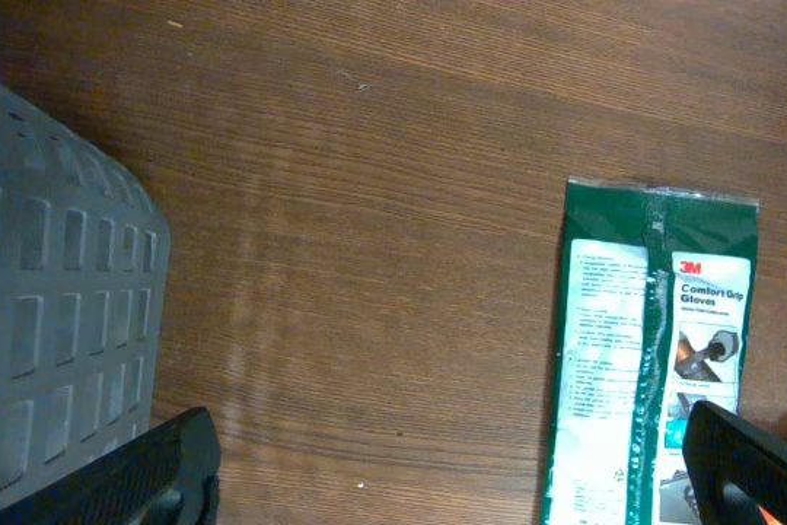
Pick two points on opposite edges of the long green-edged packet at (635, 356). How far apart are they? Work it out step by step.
Actual size ≈ 13.0 cm
Opposite edges: (557, 351), (742, 365)
Size in the image = sqrt((742 - 557)^2 + (365 - 351)^2) = 186 px
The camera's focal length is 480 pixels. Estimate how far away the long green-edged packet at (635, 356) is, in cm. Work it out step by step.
Distance from the camera = focal length * actual size / size in the image = 480 * 13.0 / 186 = 33.5 cm
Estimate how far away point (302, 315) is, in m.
0.311
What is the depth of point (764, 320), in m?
0.346
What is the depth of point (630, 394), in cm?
31.3
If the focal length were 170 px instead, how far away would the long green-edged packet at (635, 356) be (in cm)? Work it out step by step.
Distance from the camera = focal length * actual size / size in the image = 170 * 13.0 / 186 = 11.9 cm
